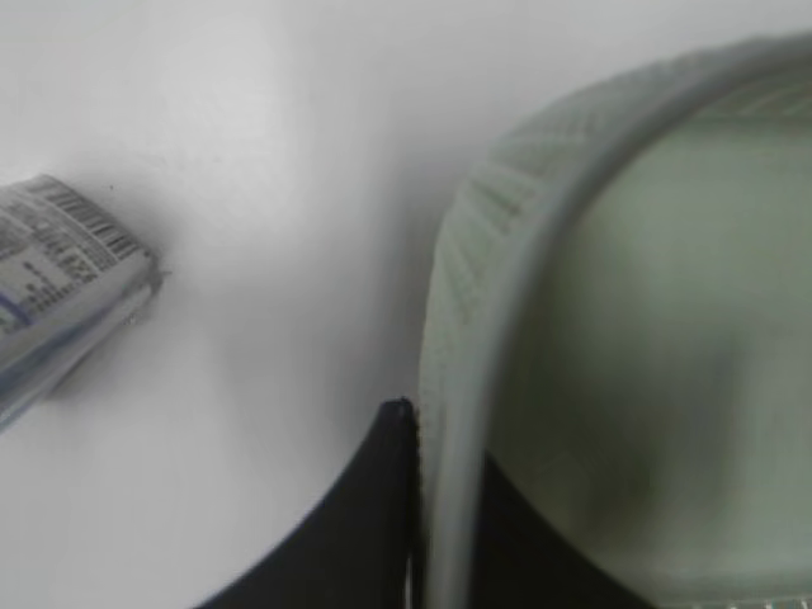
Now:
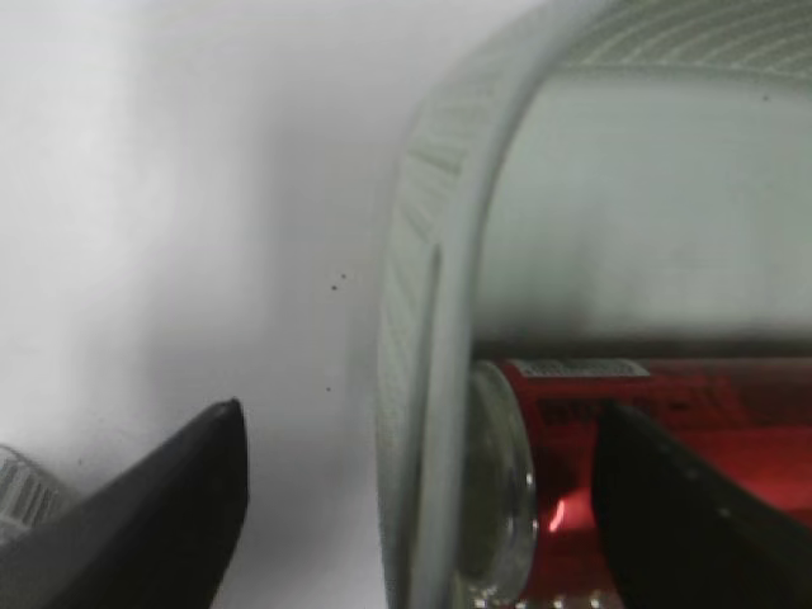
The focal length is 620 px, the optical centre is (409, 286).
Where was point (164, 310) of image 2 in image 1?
[156, 28]
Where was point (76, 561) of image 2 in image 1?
on the gripper
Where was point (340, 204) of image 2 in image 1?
out of view
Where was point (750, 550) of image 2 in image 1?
on the gripper
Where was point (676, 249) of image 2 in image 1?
out of view
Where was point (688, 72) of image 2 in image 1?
out of view
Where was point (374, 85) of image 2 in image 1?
out of view
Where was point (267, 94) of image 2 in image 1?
out of view
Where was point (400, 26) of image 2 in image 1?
out of view
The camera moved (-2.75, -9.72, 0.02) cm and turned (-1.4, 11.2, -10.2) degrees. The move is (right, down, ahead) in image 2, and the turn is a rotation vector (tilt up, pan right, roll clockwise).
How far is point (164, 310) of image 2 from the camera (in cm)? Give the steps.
In image 1: (156, 28)
Lens distortion: small
Without the rotation = (156, 28) rotated by (1.4, -11.2, 10.2) degrees = (56, -74)
Shift in y = -74 - 310 = -384 px
Pixels from centre = -74 - 286 = -360 px
Depth = (focal length * move down - pixels from centre * move ahead) / shift = (620 * (-9.72) - (-360) * 0.02) / (-384) = (-6026.4 - (-7.2)) / (-384) = -6019.2 / (-384) = 15.7 cm
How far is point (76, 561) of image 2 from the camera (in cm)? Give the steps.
In image 1: it moves with the camera, so can't triangulate
Estimated depth: about 6.9 cm
